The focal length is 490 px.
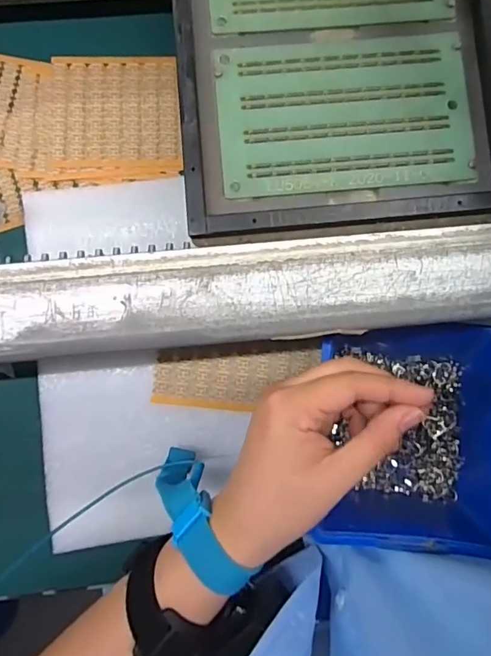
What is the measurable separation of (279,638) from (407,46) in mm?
321

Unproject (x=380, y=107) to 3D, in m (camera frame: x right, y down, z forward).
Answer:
(0.076, -0.124, 0.257)

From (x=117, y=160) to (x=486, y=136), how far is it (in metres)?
0.256

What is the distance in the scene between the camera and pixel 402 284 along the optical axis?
0.247 m

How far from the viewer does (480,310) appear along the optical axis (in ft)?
0.811

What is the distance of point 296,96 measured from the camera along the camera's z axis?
25.8 cm

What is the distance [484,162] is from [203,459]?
265mm

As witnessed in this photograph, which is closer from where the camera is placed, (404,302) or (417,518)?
(404,302)

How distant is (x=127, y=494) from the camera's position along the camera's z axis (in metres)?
0.368

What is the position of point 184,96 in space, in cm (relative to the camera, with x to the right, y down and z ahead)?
(-3.3, -12.4, 24.9)

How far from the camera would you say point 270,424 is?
0.805 feet

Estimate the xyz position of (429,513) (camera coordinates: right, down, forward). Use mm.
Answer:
(123, 121, 335)

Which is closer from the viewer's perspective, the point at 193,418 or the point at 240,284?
the point at 240,284

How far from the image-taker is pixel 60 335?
25.4 centimetres

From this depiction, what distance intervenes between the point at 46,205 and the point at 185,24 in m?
0.173

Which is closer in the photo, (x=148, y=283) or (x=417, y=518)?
(x=148, y=283)

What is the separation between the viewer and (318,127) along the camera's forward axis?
0.849 ft

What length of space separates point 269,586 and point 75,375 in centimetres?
18.6

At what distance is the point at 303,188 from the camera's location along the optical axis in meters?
0.257

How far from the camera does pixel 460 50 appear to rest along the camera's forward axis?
0.252m

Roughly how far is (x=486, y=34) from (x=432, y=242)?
0.403 ft
